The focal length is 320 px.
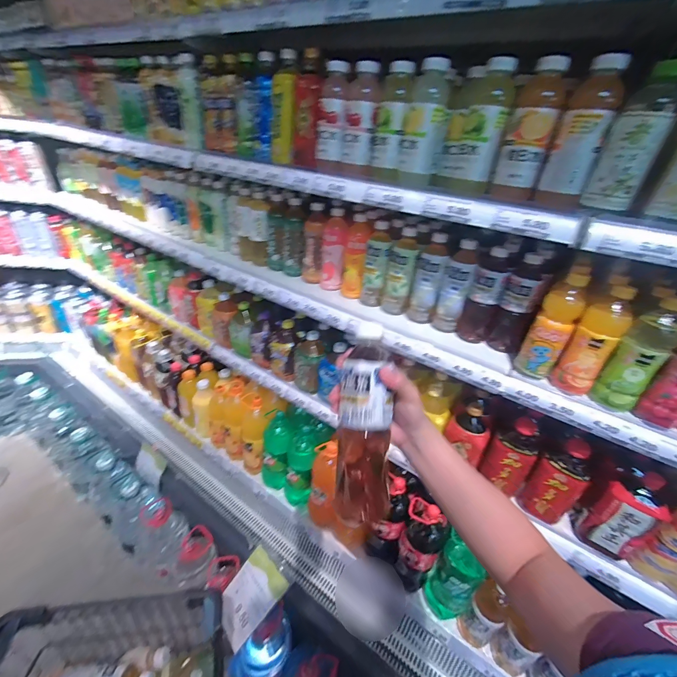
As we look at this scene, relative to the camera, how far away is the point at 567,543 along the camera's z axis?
26.71 inches

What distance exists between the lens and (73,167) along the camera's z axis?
1437 millimetres

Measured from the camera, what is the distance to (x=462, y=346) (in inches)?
28.94

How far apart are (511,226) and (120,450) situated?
5.756ft

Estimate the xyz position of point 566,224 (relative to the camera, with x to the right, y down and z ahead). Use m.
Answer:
(0.338, -0.169, 0.475)

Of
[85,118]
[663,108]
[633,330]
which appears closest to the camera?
[663,108]

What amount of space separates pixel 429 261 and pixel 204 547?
1.123 metres

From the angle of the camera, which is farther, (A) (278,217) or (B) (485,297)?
(A) (278,217)

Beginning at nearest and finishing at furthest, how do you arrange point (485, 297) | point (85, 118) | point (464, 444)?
1. point (485, 297)
2. point (464, 444)
3. point (85, 118)

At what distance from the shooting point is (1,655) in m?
0.505

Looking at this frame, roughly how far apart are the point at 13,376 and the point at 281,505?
159.1 cm

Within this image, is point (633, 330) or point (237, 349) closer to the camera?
point (633, 330)

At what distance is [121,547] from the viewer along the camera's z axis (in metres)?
1.219

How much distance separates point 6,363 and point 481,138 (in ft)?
7.364

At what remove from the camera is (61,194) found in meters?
1.488

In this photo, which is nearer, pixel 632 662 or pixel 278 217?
pixel 632 662

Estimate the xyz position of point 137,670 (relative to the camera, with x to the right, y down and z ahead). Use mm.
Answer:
(-373, 615, 594)

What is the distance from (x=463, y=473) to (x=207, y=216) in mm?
1056

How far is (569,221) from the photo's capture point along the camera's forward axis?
470mm

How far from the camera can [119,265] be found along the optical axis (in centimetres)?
144.4

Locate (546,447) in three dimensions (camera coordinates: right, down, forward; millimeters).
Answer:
(456, 239, 702)

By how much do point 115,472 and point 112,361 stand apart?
0.567 metres

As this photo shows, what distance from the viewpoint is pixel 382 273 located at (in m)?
0.793
